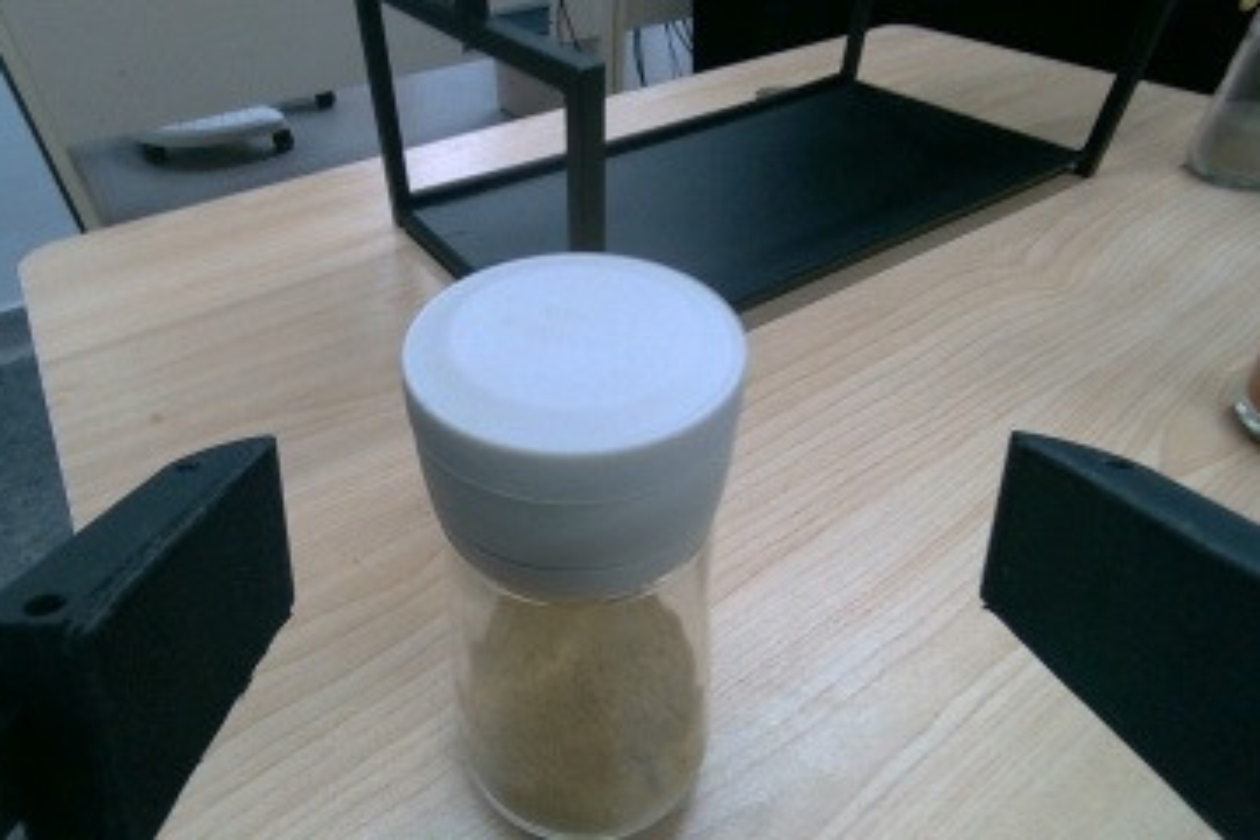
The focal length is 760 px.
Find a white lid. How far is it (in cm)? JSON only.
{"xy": [575, 355], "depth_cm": 12.5}
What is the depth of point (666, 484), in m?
0.12
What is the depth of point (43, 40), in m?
1.26
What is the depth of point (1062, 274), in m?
0.39
